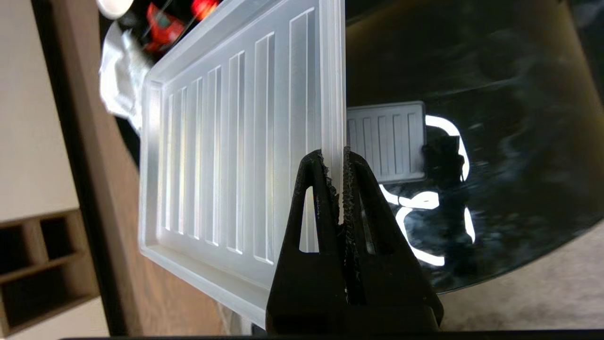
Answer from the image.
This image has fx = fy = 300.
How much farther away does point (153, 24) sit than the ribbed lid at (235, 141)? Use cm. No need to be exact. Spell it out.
Twenty-three centimetres.
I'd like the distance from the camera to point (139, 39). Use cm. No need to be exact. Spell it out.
Forty-seven centimetres.
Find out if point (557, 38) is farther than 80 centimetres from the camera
No.
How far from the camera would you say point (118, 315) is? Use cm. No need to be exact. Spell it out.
One hundred forty-three centimetres.
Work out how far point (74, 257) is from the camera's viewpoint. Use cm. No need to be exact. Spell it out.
One hundred twenty-four centimetres.
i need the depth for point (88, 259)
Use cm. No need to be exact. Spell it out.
One hundred twenty-nine centimetres.
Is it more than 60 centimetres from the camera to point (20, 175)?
Yes.
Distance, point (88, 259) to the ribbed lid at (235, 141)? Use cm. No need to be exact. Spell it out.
One hundred forty-four centimetres.
